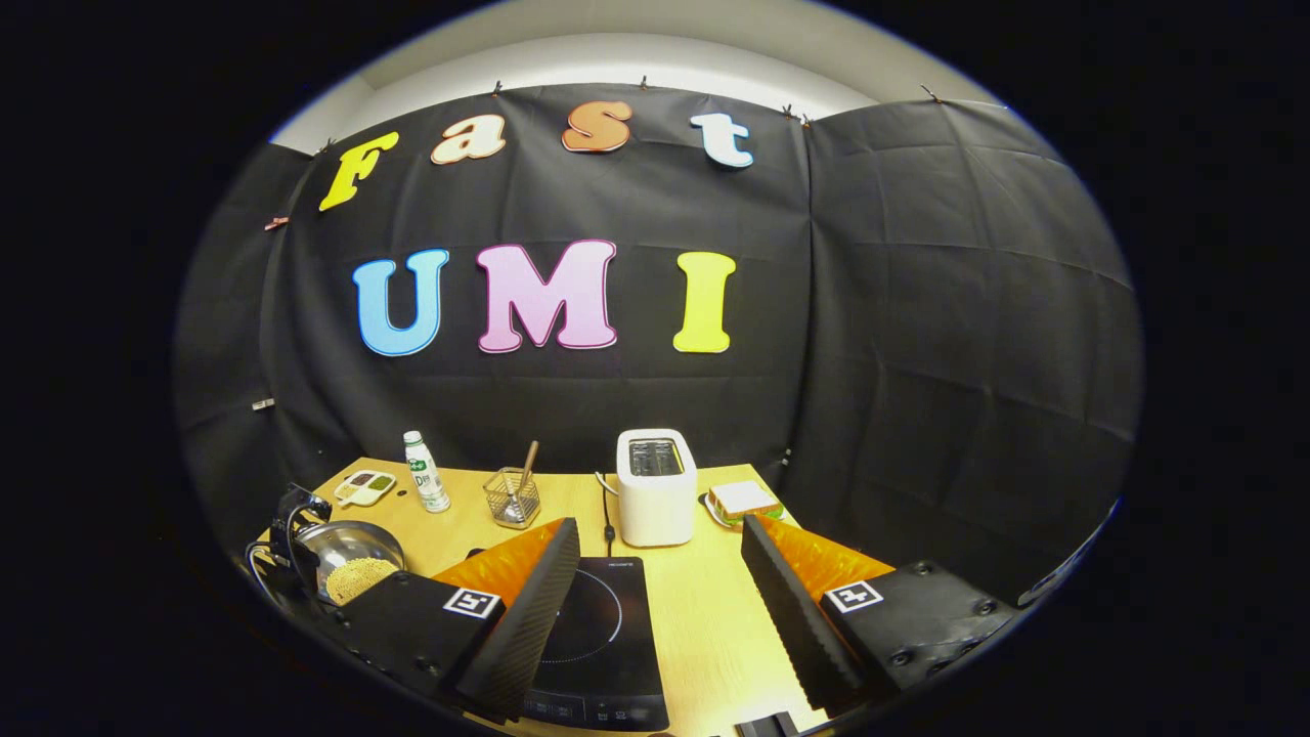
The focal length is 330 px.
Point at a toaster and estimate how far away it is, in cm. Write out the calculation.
Pixel: (655, 486)
Opposite edges: (619, 488), (697, 488)
Apparent span = 697 - 619 = 78 px
Actual span ≈ 11.9 cm
Depth = focal length * actual span / apparent span = 330 * 11.9 / 78 = 50.3 cm
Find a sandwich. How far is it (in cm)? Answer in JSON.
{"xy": [742, 502], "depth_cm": 55.6}
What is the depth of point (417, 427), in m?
0.781
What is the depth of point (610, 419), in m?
0.911
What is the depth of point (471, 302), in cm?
74.2
